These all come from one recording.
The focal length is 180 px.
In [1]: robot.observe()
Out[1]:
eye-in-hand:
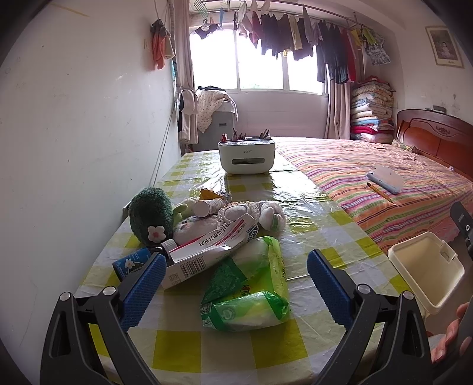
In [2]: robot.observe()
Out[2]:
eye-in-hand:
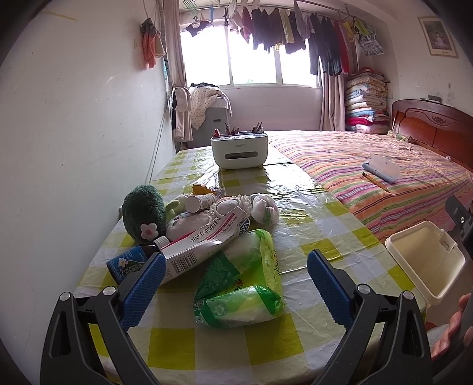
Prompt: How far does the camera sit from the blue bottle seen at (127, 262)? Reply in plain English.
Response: The distance from the camera to the blue bottle seen at (127, 262) is 22.3 centimeters.

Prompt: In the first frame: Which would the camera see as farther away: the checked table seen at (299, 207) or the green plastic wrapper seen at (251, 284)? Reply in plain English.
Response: Of the two, the checked table seen at (299, 207) and the green plastic wrapper seen at (251, 284), the farther is the checked table.

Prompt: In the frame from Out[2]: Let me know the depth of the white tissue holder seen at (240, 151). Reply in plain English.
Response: Along the camera's viewing axis, the white tissue holder seen at (240, 151) is 60.2 centimeters out.

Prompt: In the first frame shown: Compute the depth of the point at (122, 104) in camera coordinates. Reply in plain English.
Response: The distance from the camera to the point at (122, 104) comes out to 66.3 centimeters.

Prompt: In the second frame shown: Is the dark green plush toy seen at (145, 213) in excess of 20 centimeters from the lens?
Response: Yes

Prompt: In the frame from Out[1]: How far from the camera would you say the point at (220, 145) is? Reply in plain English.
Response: The point at (220, 145) appears at a camera distance of 62.3 centimeters.

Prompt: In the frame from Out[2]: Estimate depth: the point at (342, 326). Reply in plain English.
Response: From the lens, the point at (342, 326) is about 14.5 centimeters away.

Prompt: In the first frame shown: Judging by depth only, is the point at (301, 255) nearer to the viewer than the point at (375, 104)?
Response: Yes

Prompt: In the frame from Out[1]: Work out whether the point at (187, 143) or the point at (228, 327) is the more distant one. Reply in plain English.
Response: Comparing the point at (187, 143) with the point at (228, 327), the object at greater depth is the point at (187, 143).

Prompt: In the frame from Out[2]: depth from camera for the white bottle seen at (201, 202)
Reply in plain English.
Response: Along the camera's viewing axis, the white bottle seen at (201, 202) is 30.8 centimeters out.

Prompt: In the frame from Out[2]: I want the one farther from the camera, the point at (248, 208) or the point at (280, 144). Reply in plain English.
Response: Of the point at (248, 208) and the point at (280, 144), the more distant from the viewpoint is the point at (280, 144).

